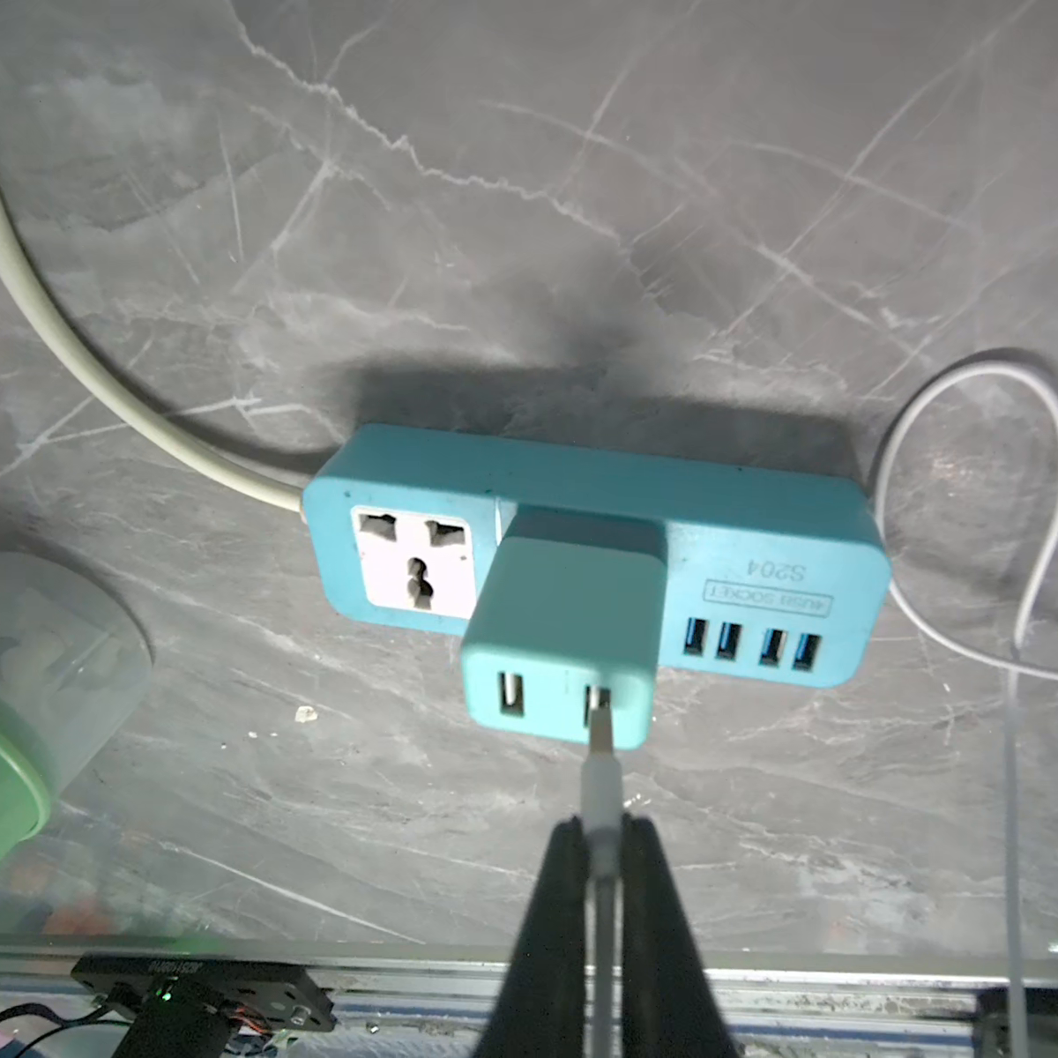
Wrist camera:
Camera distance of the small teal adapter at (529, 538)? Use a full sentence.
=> The small teal adapter at (529, 538) lies at roughly 14.3 cm from the camera.
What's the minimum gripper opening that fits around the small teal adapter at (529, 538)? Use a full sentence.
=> Measured across, the small teal adapter at (529, 538) comes to 7.7 cm.
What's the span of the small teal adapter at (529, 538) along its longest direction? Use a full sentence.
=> From one end to the other, the small teal adapter at (529, 538) is roughly 15.7 cm.
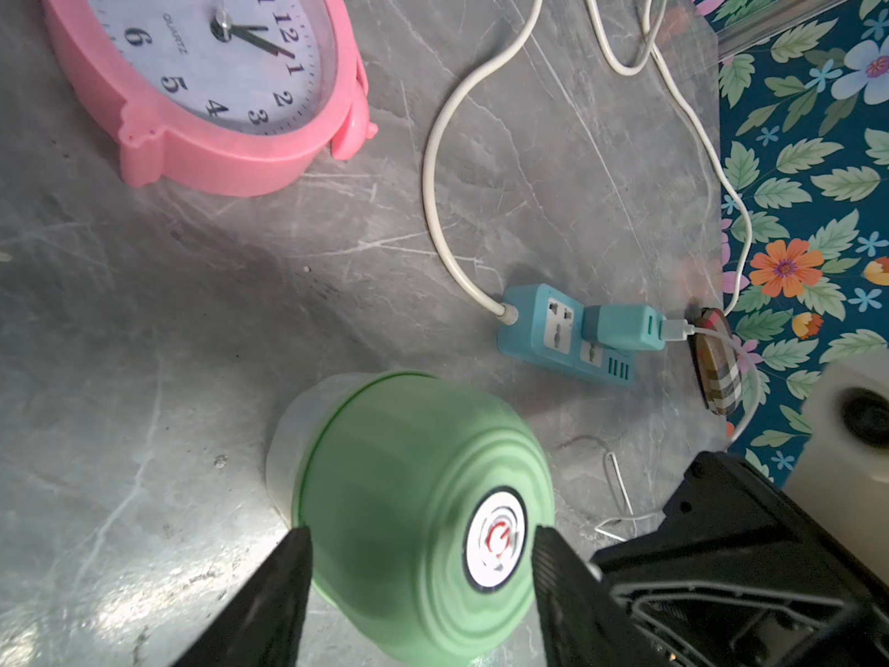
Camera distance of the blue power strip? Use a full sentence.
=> The blue power strip lies at roughly 26.6 cm from the camera.
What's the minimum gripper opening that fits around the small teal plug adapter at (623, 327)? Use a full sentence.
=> Measured across, the small teal plug adapter at (623, 327) comes to 3.2 cm.
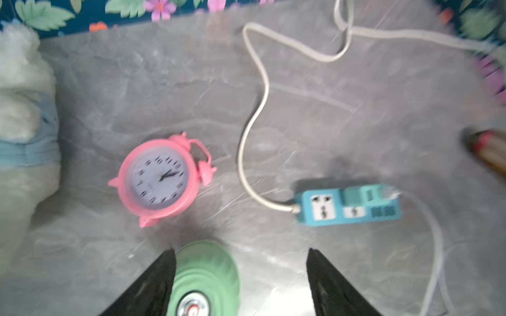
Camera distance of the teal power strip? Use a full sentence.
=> The teal power strip lies at roughly 23.6 cm from the camera.
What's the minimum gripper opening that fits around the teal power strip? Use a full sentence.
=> Measured across, the teal power strip comes to 5.5 cm.
